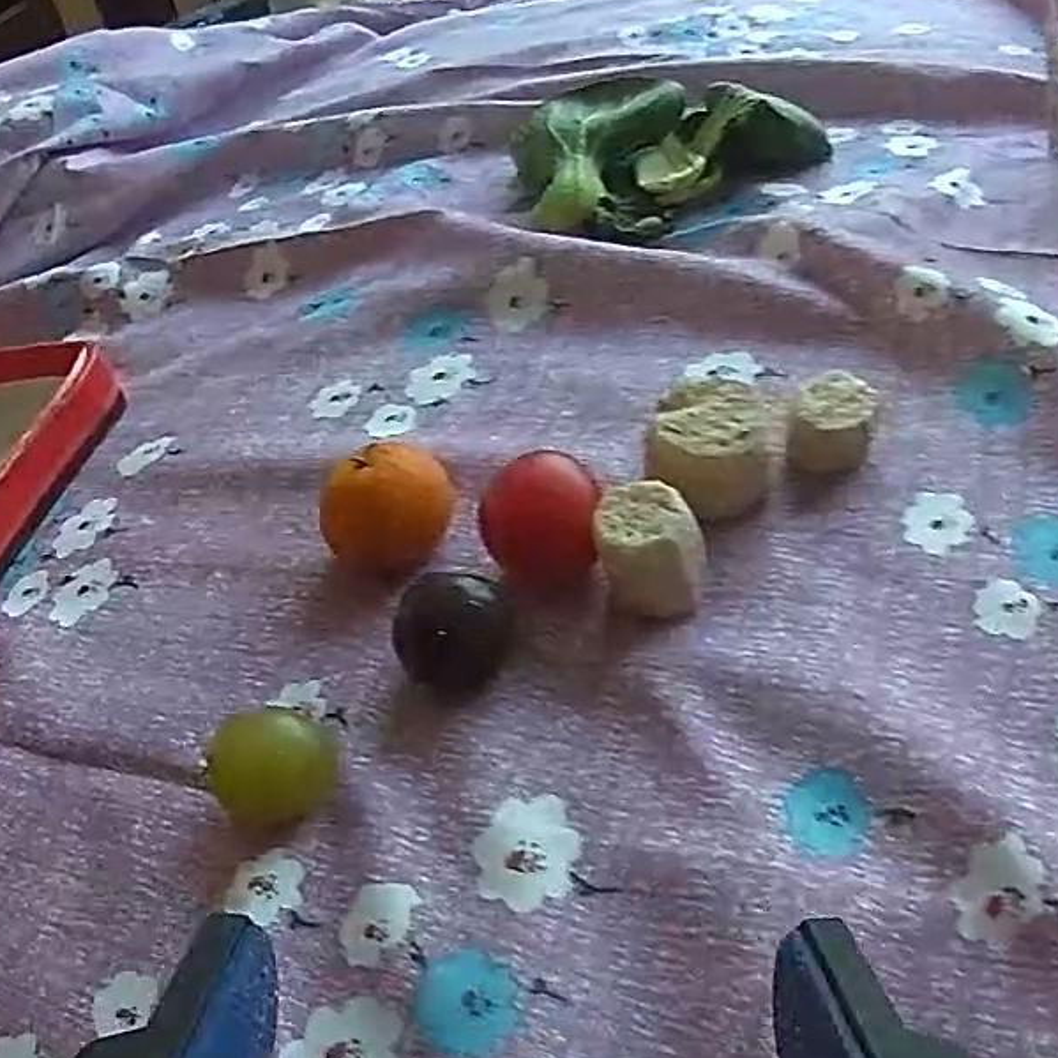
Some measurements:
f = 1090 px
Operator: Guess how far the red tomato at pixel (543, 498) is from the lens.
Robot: 25.8 centimeters
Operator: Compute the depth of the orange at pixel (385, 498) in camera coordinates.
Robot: 27.4 centimeters
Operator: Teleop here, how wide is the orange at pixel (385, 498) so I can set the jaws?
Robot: 3.4 centimeters
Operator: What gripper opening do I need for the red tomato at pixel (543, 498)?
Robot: 2.8 centimeters
